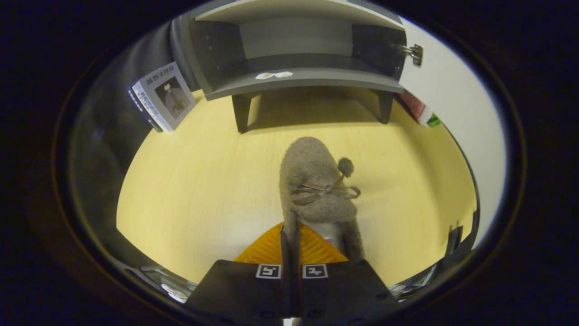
Determine whether the point at (254, 176) is positioned farther from the camera than the point at (220, 246).
Yes.
Say which is nearer to the lens: the point at (186, 248) or the point at (346, 267).
point at (346, 267)
distance from the point at (254, 176) to the point at (186, 248), in cm? Digits only.
19.2
